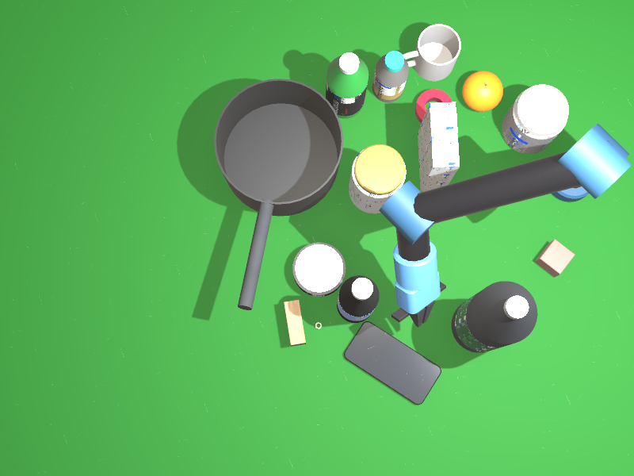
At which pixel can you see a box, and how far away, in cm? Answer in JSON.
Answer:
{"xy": [438, 146], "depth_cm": 150.6}

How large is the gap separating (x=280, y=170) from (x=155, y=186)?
20.7 centimetres

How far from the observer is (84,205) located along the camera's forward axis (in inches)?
65.49

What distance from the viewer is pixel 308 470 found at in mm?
1596

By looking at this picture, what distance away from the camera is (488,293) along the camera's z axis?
139.6 centimetres

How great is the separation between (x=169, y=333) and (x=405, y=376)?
385 millimetres

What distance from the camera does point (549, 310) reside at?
1641mm

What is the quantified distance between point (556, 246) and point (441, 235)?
184mm

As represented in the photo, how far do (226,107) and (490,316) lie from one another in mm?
527

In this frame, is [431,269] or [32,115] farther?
[32,115]

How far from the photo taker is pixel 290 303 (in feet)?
5.260

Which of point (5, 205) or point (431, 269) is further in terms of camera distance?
point (5, 205)

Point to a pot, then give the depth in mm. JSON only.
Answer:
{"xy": [276, 157], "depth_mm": 1675}

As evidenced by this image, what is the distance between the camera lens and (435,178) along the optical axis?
157.4cm

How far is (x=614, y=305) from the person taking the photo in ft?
5.389

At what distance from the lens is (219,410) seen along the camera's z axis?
1611 mm

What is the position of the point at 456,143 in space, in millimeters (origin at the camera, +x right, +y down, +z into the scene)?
(208, -140, 1507)

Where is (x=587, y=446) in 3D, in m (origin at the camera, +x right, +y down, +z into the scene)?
(0.430, 0.330, 1.606)
